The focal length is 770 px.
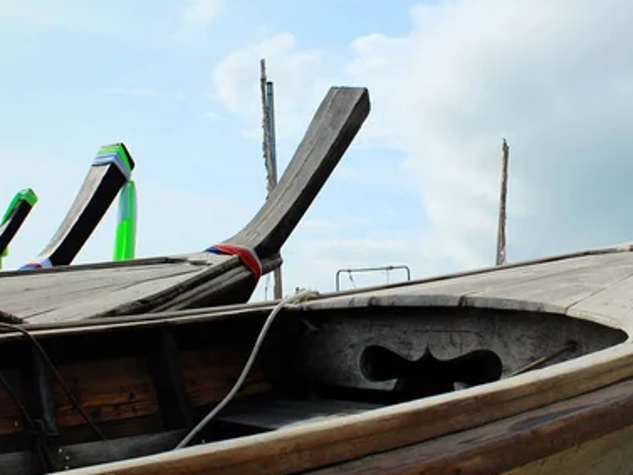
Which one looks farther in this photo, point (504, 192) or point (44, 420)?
point (504, 192)

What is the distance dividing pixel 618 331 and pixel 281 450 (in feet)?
5.04

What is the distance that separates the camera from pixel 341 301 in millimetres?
3036

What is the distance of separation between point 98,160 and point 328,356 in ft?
14.9

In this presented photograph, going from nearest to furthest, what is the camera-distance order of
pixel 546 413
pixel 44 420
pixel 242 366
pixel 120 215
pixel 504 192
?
pixel 546 413
pixel 44 420
pixel 242 366
pixel 120 215
pixel 504 192

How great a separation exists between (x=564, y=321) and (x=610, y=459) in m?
0.83

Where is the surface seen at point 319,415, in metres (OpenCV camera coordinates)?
(0.01, 0.62, 2.72)

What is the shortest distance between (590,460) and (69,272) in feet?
13.5

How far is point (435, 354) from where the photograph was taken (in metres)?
2.91

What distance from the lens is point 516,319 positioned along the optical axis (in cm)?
272

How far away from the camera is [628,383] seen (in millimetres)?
1681

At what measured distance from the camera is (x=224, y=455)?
1.06 metres

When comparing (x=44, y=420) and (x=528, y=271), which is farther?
(x=528, y=271)

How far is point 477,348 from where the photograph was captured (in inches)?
110

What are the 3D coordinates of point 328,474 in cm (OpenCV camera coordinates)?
(2, 34, 113)

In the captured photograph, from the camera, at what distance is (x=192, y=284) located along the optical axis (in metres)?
4.55

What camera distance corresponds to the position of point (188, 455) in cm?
104

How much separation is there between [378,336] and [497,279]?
2.31ft

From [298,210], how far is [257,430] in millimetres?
3280

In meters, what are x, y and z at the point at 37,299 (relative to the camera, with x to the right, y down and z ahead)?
(-1.43, 0.32, 4.07)

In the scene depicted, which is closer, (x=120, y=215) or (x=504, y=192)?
(x=120, y=215)

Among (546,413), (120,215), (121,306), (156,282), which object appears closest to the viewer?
(546,413)

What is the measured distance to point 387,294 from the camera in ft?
9.80
